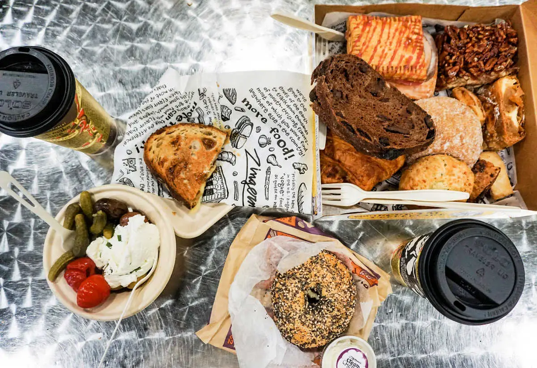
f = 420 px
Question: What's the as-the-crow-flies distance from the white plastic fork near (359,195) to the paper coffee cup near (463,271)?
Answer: Looks like 4.9 inches.

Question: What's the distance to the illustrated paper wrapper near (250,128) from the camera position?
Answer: 18.9 inches.

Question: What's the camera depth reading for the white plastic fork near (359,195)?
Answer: 17.7 inches.

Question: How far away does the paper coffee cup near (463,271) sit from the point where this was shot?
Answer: The paper coffee cup near (463,271) sits about 15.8 inches away.

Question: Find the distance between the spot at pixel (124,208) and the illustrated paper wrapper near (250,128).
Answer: My estimate is 6.5 inches.

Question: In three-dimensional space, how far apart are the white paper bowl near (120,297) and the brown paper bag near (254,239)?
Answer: Best guess: 6.2 inches.

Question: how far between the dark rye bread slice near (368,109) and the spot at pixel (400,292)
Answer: 9.2 inches

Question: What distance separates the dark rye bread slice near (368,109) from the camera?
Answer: It's roughly 17.1 inches from the lens.

